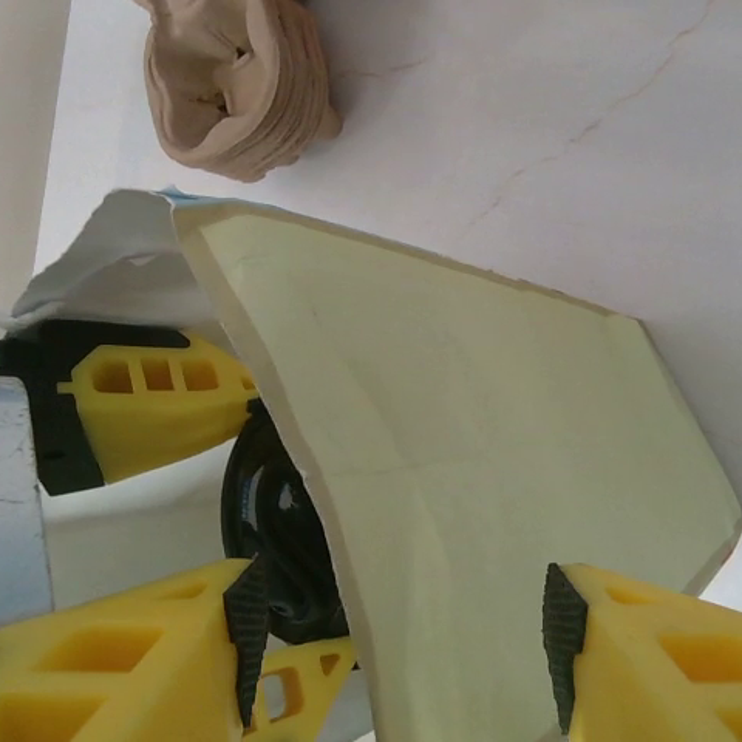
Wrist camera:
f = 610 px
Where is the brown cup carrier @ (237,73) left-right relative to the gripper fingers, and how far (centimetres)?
11.1 cm to the left

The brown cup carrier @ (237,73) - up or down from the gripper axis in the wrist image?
up

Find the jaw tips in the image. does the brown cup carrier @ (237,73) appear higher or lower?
higher

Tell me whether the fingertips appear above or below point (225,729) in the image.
above

